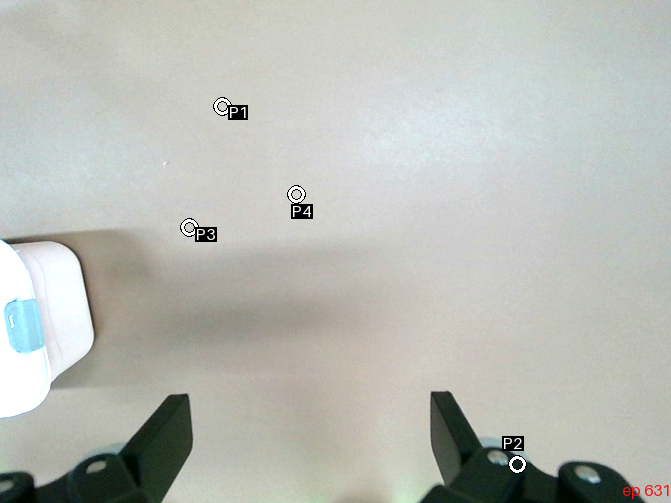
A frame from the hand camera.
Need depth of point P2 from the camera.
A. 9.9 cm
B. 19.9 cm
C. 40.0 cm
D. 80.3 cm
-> A. 9.9 cm
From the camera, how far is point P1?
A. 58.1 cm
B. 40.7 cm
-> A. 58.1 cm
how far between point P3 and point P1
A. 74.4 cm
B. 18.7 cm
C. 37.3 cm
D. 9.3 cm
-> B. 18.7 cm
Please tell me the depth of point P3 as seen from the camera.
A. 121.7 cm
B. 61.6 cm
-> B. 61.6 cm
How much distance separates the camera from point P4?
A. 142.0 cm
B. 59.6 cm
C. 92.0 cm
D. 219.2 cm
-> B. 59.6 cm
